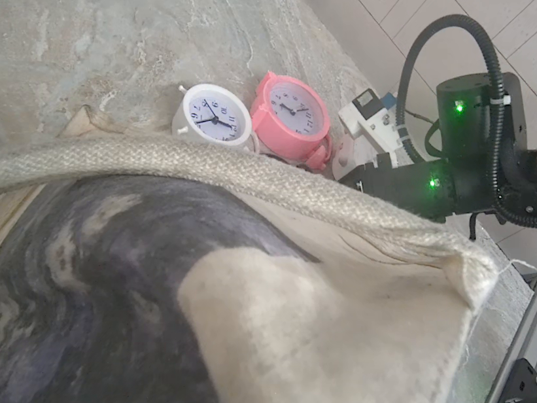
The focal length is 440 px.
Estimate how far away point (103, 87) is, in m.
0.491
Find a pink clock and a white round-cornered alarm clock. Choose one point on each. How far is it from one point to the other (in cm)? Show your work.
Pink clock: at (290, 111), depth ≈ 58.8 cm
White round-cornered alarm clock: at (211, 116), depth ≈ 54.0 cm
Difference in the image plane ≈ 9.8 cm
Depth difference = 58.8 - 54.0 = 4.8 cm
Straight-line distance = sqrt(difference in the image plane^2 + depth difference^2) = sqrt(9.8^2 + 4.8^2) = 10.9 cm
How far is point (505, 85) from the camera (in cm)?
39.8
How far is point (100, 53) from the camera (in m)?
0.510
